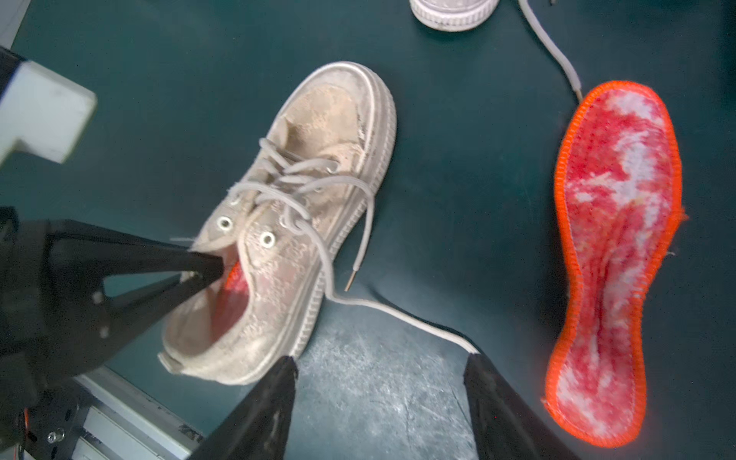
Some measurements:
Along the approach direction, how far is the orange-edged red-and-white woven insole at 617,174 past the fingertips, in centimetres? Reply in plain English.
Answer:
Approx. 12.2cm.
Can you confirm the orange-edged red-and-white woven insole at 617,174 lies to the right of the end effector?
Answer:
Yes.
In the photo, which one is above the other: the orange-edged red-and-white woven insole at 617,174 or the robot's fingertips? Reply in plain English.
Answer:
The orange-edged red-and-white woven insole at 617,174 appears above the robot's fingertips in the photo.
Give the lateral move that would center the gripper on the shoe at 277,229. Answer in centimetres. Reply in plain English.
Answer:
That's 6.9cm left.
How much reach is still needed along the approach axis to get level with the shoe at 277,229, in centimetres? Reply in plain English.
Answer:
Around 9.4cm to go.
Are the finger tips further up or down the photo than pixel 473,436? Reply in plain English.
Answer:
In the photo, the finger tips appear further up.
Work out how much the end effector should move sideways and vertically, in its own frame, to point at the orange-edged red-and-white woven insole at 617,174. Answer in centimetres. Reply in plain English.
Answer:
Move the gripper 17.3cm right and 3.6cm up.
